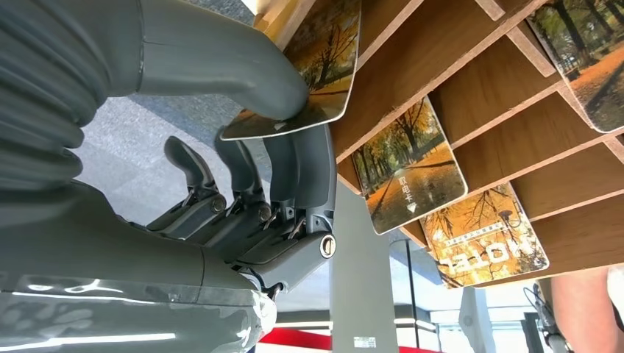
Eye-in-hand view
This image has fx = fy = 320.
Q: How far back from the lens is point (421, 196) in cm? Number only.
A: 13.1
Q: How far back from the lens is point (457, 188) in cm? Number only.
A: 11.9
Q: How far back from the lens is point (511, 234) in cm? Number only.
A: 13.6
Q: How far back from the lens is point (592, 15) in cm? Number only.
A: 8.3
Q: How far back from the lens is point (508, 212) in cm? Number only.
A: 13.6
